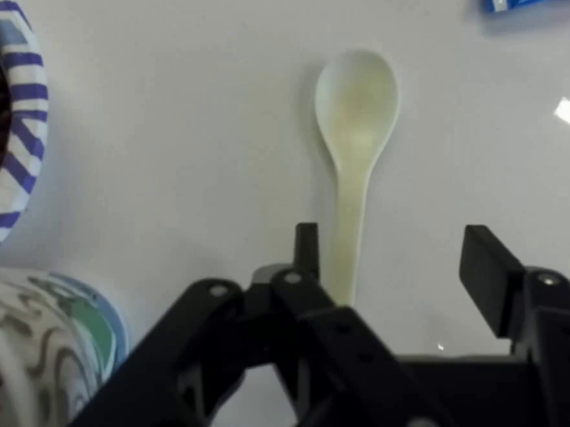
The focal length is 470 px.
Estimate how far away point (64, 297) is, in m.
0.142
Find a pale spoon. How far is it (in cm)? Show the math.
Location: (352, 169)
Edge pixels: (356, 51), (356, 265)
Apparent span = 265 - 51 = 214 px
Real span ~ 9.4 cm
Depth = focal length * real span / apparent span = 470 * 9.4 / 214 = 20.6 cm
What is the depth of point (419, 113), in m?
0.211
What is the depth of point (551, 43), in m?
0.220
